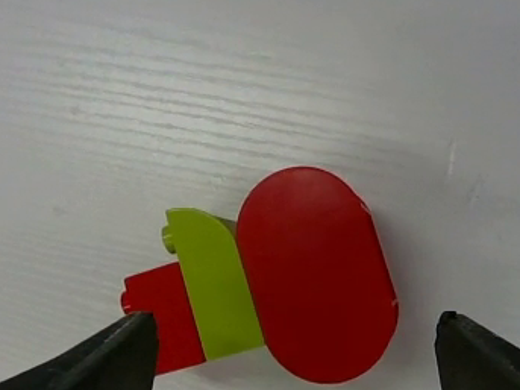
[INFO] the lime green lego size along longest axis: 4.4 centimetres
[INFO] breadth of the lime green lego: 1.8 centimetres
